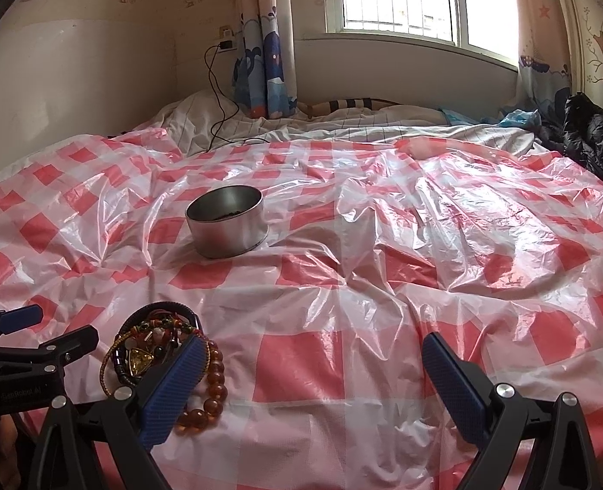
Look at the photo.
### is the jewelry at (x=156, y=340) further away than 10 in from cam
No.

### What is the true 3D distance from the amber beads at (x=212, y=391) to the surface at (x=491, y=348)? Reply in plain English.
Roughly 7.2 in in a straight line.

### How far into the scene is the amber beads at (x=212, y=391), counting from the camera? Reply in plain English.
5.4 in or so.

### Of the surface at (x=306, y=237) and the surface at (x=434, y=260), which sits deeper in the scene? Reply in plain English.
Farther: the surface at (x=306, y=237)

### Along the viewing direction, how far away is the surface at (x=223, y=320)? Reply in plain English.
8.0 in.

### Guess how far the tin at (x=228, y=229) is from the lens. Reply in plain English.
Somewhere near 11.1 in.

